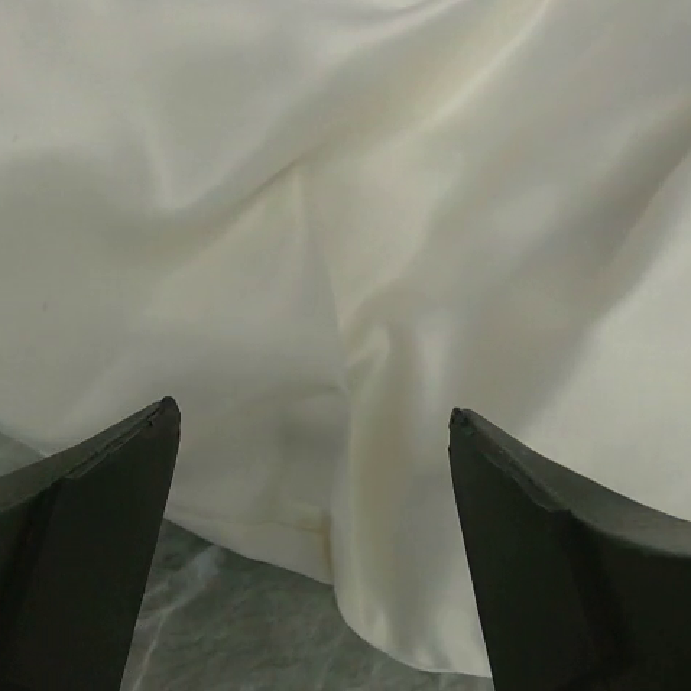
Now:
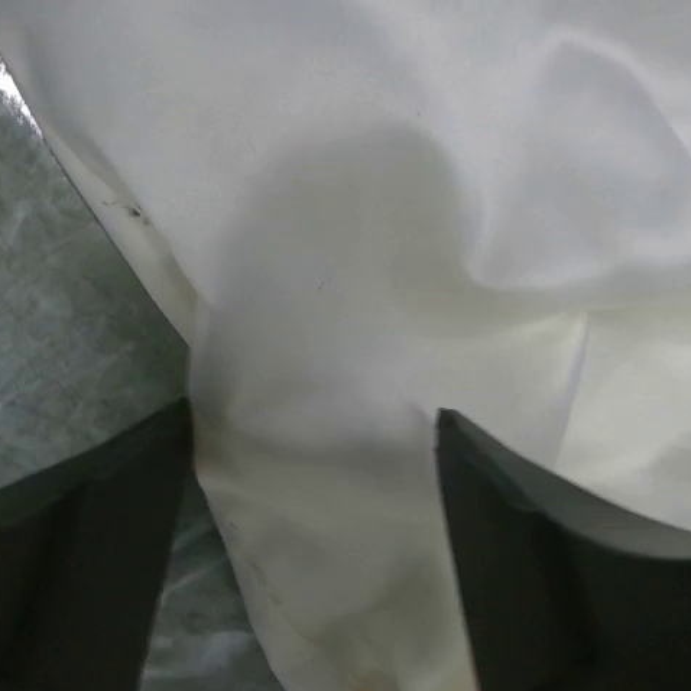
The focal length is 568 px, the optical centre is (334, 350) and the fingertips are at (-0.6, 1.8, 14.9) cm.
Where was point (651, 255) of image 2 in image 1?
[292, 101]
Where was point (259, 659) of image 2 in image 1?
[234, 556]
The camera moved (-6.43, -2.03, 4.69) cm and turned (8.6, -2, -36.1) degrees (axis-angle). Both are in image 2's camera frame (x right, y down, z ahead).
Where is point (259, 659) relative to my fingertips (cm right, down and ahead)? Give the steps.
Same point in image 1: (234, 556)
Lens distortion: small
Without the rotation = (234, 556) rotated by (-8.6, 2, 36.1) degrees = (115, 550)
Shift in x = 115 - 259 = -144 px
Pixels from centre = 115 - 334 = -219 px
Depth = (focal length × move right - pixels from centre × move ahead) / shift = (568 × (-6.43) - (-219) × 4.69) / (-144) = (-3652.24 - (-1027.11)) / (-144) = -2625.13 / (-144) = 18.2 cm
Right of the camera = (x - centre x) × depth / focal length = (259 - 334) × 18.2 / 568 = -2.4 cm
Down from the camera = (y - centre y) × depth / focal length = (659 - 350) × 18.2 / 568 = 9.9 cm
Offset = (right, down, depth) - fingertips = (-2.4, 9.9, 18.2) - (-0.6, 1.8, 14.9) = (-1.8, 8.1, 3.3) cm
Between the fingers? no
